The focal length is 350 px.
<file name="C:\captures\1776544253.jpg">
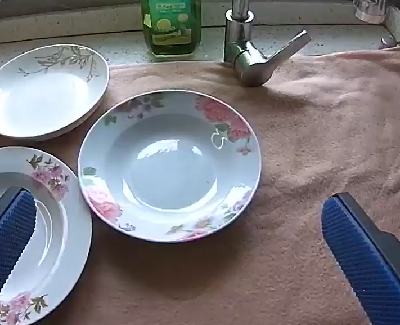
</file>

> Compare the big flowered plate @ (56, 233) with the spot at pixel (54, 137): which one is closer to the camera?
the big flowered plate @ (56, 233)
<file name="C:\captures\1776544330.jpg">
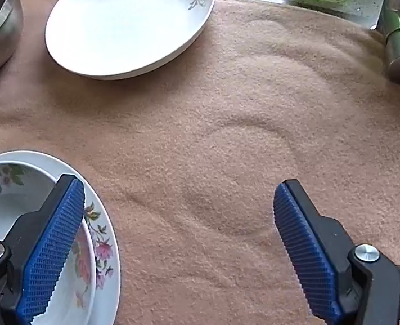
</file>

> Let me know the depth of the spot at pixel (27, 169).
24.9 cm
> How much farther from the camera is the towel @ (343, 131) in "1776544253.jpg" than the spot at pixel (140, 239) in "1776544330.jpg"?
14.1 cm
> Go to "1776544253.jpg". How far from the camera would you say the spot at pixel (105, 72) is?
42.5 cm
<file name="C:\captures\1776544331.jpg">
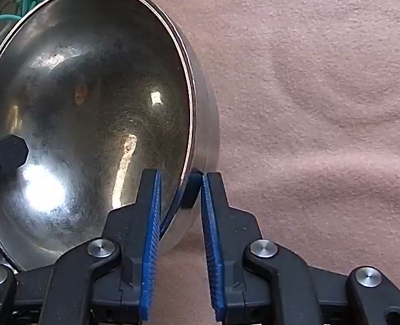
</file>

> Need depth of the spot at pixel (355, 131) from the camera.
19.5 cm
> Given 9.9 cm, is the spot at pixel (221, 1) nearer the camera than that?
no
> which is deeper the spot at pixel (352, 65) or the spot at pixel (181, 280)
the spot at pixel (181, 280)
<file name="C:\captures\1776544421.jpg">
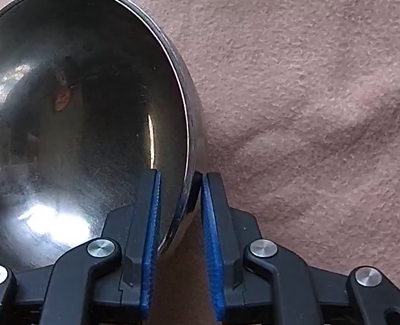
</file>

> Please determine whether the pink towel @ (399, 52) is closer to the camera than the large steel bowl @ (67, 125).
yes
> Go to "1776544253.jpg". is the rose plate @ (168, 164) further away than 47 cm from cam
no
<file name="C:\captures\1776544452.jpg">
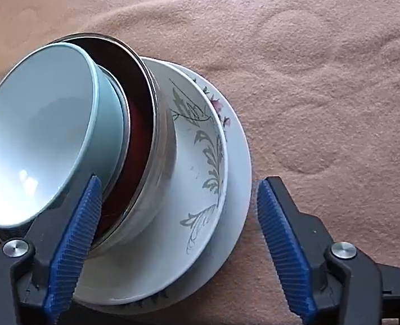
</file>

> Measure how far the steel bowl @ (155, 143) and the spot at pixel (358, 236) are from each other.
15.7 cm
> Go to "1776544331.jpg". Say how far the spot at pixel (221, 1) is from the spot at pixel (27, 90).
15.7 cm
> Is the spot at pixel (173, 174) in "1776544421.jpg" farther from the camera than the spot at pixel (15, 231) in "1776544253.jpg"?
yes
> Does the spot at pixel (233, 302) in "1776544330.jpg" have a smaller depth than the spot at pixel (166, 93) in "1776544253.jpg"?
yes
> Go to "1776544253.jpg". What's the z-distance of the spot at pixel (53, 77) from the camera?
45.0 cm
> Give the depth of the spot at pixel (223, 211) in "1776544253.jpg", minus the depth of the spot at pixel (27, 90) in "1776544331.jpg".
12.5 cm
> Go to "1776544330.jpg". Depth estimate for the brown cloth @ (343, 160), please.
24.8 cm
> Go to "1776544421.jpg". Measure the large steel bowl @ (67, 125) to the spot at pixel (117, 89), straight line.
3.6 cm
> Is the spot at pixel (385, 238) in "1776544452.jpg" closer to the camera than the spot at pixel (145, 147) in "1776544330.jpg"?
yes
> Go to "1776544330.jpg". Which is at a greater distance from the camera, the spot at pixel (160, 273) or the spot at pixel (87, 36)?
the spot at pixel (87, 36)
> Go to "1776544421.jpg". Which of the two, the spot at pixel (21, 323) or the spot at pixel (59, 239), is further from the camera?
the spot at pixel (59, 239)
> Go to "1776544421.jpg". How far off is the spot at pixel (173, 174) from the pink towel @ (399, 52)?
12.6 cm
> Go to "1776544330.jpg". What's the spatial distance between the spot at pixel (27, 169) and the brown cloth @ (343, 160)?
24.2 cm
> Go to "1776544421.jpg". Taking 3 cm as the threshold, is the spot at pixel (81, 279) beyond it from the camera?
yes
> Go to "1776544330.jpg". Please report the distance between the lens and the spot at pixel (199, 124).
28.0 cm
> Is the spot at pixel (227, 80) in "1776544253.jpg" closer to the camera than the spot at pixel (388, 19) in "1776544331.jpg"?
no
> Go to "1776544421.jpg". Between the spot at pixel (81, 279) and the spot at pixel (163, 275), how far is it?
12.6 cm
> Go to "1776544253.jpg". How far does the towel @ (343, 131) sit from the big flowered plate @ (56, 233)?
33.3 cm
